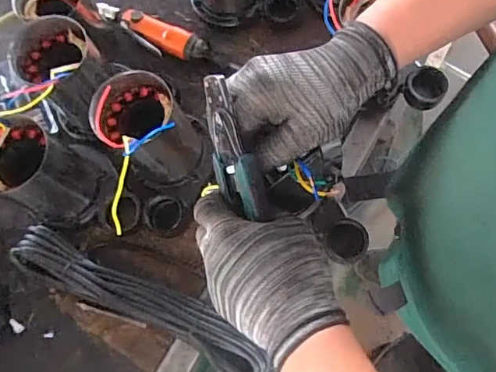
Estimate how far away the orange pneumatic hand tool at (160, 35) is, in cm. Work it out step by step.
Edges: (98, 12), (209, 56)
True size across the line of sight ≈ 18.4 cm
Size in pixels = √((209 − 98)² + (56 − 12)²) = 119 px
Focal length ≈ 490 px
Distance from the camera = focal length × true size / size in pixels = 490 × 18.4 / 119 = 75.8 cm
